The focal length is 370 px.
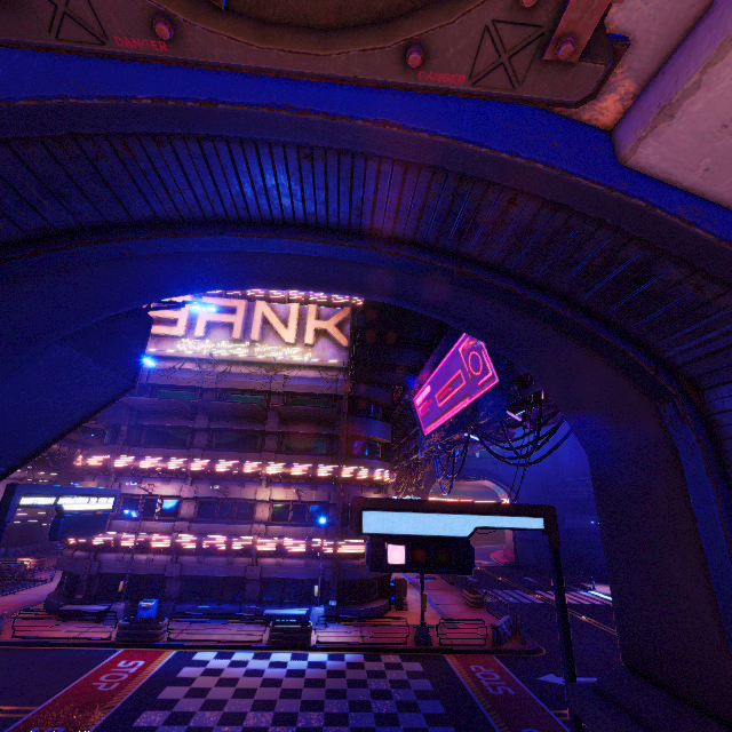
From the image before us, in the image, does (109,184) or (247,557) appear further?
(247,557)

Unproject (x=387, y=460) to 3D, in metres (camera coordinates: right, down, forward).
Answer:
(1.73, 7.71, 29.91)

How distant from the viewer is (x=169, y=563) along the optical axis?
23.2 meters

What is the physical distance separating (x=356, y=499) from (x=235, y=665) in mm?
14313

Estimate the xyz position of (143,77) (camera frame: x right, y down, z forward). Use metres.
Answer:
(-2.45, -3.18, 4.03)

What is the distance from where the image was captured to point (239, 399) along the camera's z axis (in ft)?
91.8

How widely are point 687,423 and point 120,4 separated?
8081 mm

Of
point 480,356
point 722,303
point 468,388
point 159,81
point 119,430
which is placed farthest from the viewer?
point 119,430

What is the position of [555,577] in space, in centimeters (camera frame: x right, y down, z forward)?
(467, 521, 903)

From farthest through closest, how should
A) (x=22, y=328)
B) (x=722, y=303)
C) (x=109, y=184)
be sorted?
(x=22, y=328) > (x=109, y=184) > (x=722, y=303)

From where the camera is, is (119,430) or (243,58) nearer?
(243,58)

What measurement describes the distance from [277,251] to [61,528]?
12421 mm

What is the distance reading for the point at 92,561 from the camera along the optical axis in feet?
74.8

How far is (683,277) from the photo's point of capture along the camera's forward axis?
4.63 meters

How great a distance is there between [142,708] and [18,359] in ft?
45.1

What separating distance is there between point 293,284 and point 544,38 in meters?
6.63

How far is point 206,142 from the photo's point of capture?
15.4 feet

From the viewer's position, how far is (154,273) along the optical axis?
7.77 m

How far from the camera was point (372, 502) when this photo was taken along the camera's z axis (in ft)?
30.3

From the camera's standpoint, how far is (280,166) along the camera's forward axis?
5.03 metres

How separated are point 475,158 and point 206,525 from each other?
26.6 metres

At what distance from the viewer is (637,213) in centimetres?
407

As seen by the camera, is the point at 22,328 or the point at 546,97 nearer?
the point at 546,97
